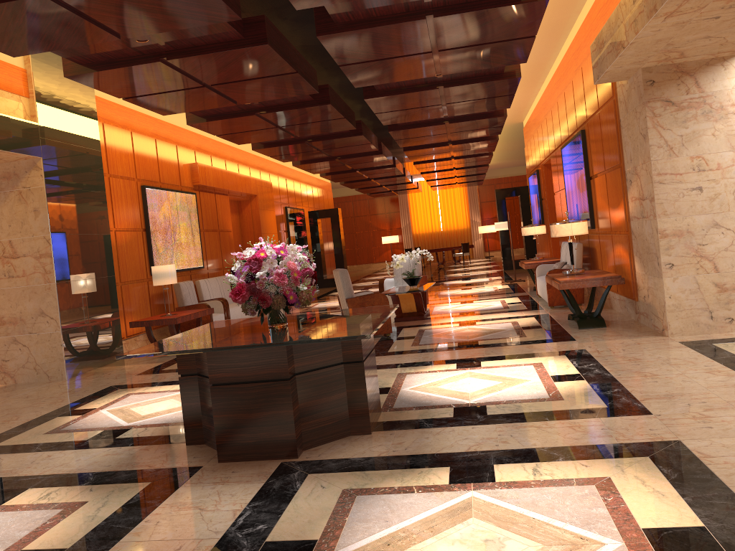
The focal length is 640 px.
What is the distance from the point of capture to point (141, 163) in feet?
33.9

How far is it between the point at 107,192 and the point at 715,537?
28.5 feet

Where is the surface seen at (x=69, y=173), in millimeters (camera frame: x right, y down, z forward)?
(-3881, -991, 8277)

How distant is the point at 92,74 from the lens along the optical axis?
6.47 m

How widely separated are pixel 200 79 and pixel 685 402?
570cm

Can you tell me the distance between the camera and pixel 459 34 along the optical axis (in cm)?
647

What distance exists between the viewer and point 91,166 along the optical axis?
879 centimetres

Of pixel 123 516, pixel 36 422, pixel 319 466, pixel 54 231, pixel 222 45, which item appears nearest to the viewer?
pixel 123 516

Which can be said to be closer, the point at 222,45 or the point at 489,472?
the point at 489,472

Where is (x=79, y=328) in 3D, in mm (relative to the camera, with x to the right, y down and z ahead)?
(-3691, 1002, 8147)

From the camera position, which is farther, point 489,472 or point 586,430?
point 586,430

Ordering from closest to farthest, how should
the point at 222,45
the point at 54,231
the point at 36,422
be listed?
the point at 36,422 < the point at 222,45 < the point at 54,231

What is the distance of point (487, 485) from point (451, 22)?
4.43 m

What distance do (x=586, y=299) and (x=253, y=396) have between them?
7.56 m

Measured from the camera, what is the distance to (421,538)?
2698 mm

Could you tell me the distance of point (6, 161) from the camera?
305 inches

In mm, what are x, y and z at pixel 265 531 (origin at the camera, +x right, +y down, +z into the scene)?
(-467, 1296, 2924)

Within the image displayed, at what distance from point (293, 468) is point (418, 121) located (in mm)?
8736

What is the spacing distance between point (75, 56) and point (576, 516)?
19.4ft

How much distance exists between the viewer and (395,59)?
7091 mm

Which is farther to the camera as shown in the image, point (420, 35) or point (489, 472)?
point (420, 35)

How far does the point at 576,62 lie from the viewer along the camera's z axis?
9470mm

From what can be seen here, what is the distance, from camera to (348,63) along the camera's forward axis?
23.2ft
